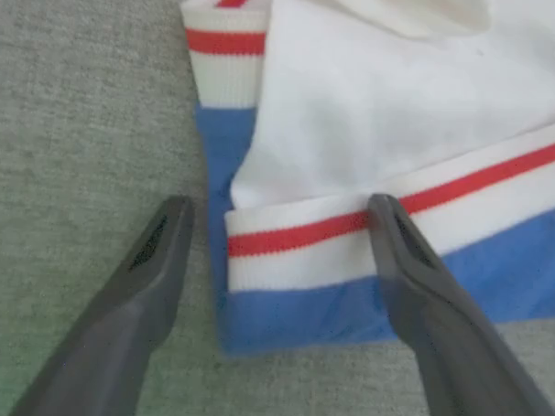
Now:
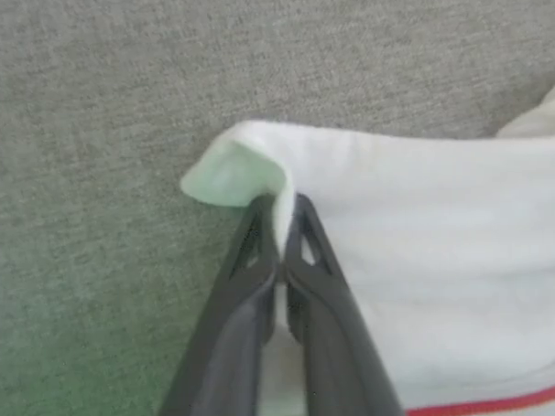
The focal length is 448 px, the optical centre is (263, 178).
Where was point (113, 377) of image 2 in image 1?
out of view
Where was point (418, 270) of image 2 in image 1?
out of view
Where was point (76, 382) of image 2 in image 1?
out of view
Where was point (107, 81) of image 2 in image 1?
out of view
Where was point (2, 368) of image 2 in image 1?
out of view
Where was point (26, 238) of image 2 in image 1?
out of view
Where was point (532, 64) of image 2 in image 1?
out of view
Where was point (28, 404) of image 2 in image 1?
out of view
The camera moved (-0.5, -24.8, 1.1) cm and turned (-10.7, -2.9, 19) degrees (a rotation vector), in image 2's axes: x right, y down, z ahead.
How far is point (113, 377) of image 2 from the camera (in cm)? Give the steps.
Same point in image 1: out of view, so can't triangulate
Depth by eye ≈ 8.8 cm
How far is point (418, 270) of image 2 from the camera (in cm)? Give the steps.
Same point in image 1: out of view, so can't triangulate
Depth by eye ≈ 10.4 cm
